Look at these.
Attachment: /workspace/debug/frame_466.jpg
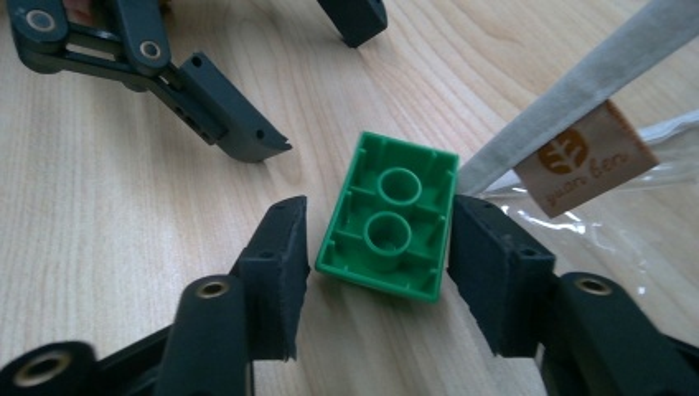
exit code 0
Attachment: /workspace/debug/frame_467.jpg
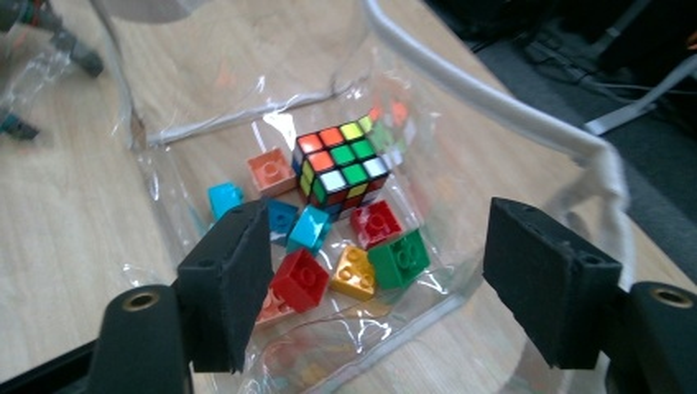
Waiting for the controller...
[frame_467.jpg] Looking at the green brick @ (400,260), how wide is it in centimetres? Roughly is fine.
4 centimetres.
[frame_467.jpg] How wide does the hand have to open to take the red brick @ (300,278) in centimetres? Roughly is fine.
4 centimetres.
